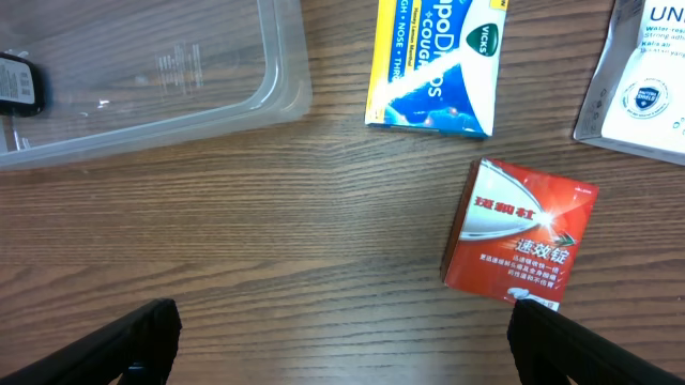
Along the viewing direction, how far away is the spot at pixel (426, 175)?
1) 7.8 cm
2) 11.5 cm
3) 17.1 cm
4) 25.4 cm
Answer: 4
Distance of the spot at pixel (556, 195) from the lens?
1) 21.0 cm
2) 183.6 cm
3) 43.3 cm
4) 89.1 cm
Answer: 1
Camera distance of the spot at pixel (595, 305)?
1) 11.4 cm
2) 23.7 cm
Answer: 2
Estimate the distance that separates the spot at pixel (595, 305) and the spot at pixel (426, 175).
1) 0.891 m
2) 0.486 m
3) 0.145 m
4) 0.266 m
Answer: 3
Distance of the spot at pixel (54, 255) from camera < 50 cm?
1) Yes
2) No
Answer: 1
